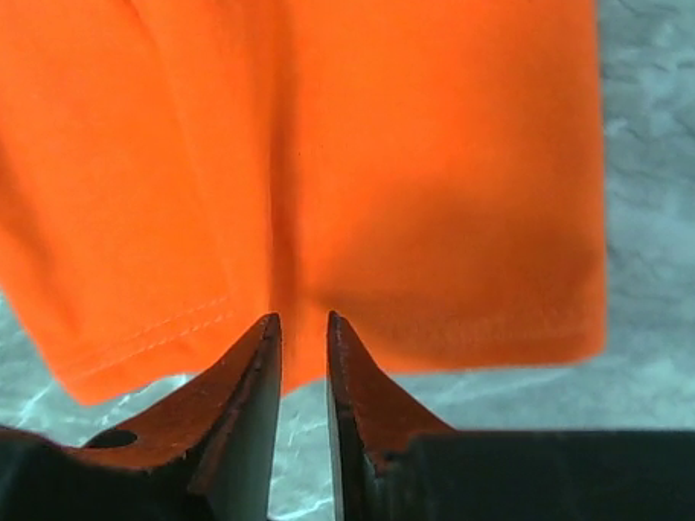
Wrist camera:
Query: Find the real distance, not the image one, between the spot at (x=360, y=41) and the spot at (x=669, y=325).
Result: Roughly 12.3 cm.
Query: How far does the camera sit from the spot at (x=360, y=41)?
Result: Roughly 14.9 cm.
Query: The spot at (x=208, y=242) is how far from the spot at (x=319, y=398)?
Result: Roughly 6.9 cm.
